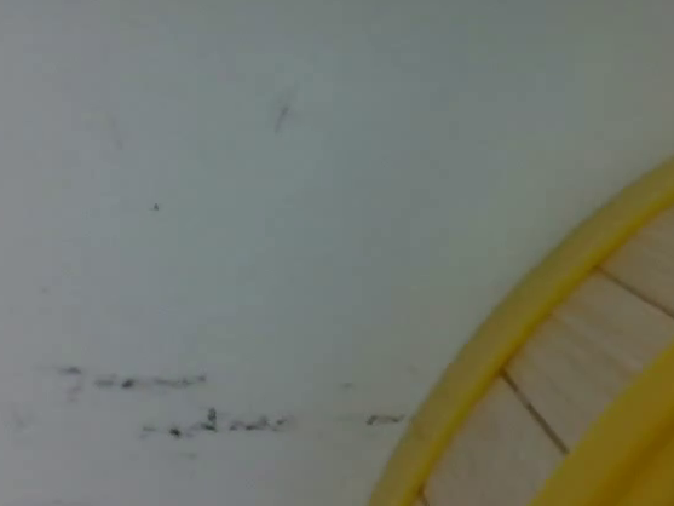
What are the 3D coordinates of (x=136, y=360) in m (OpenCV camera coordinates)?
(-0.026, 0.014, 0.147)

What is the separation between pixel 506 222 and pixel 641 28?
3.3cm

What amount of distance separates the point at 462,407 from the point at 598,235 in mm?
28

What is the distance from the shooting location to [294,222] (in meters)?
0.146

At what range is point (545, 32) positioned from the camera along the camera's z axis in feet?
0.479

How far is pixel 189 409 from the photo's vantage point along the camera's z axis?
148mm

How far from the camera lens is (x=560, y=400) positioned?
113 millimetres

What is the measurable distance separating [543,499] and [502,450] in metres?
0.021

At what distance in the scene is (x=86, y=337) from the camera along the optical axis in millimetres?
146

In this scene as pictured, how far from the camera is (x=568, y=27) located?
0.146 metres

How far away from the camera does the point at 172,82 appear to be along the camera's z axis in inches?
5.62

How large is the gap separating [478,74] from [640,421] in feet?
0.214

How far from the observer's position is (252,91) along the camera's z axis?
0.144m

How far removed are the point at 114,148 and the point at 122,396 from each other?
3.2 centimetres

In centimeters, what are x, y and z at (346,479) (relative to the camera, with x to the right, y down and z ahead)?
(0.1, 3.1, 15.1)

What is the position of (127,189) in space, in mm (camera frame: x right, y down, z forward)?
(-26, -8, 144)

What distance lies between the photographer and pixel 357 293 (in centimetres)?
14.8

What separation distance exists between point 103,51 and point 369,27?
3.4cm
